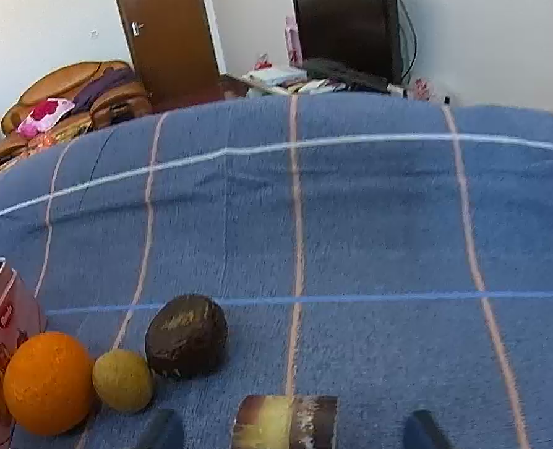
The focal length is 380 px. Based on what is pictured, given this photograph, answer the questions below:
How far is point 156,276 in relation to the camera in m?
0.202

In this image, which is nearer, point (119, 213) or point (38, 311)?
point (38, 311)

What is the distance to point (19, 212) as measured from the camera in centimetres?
25.5

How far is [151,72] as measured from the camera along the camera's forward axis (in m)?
3.730

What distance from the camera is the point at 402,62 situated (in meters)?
1.353

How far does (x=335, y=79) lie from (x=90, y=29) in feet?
9.924

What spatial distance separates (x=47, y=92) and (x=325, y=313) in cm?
379.6

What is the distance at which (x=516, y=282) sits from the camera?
161 millimetres

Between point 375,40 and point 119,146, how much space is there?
1363 millimetres

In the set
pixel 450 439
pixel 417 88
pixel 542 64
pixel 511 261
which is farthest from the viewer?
pixel 417 88

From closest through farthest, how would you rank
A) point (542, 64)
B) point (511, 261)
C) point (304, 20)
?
point (511, 261)
point (542, 64)
point (304, 20)

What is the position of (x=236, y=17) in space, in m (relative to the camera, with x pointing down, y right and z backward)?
(-1.924, -0.366, -3.094)

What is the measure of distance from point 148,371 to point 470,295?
14.8 centimetres

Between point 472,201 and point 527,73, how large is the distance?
3.487 ft

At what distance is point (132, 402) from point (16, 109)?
3.883m

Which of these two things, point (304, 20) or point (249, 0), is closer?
point (304, 20)

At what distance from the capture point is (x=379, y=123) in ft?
0.673

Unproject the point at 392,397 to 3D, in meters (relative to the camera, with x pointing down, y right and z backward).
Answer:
(0.063, 0.044, -0.126)

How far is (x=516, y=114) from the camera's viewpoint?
197 millimetres

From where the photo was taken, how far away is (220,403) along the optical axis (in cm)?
13.6

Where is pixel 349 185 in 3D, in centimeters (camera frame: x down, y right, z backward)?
(-2.2, 3.8, -20.0)

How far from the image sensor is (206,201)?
0.213 metres

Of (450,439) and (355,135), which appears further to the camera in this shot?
(355,135)
